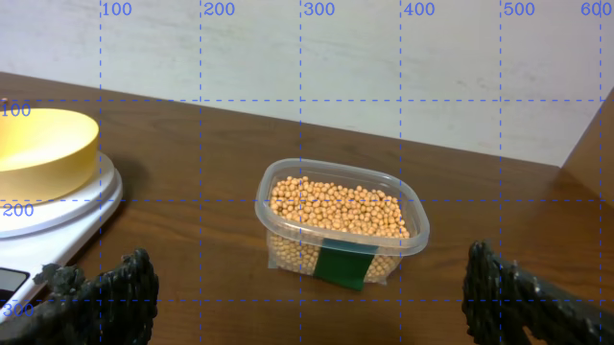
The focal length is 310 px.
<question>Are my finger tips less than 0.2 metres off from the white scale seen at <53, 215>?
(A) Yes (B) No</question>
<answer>B</answer>
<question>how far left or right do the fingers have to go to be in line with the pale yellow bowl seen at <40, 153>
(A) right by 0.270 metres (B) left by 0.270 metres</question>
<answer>B</answer>
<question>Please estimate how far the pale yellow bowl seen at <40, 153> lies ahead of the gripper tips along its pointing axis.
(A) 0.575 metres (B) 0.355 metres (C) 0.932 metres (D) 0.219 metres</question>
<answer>D</answer>
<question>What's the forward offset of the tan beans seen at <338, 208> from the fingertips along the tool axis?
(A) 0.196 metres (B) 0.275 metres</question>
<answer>A</answer>
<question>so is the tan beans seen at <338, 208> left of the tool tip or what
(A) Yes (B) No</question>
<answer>B</answer>
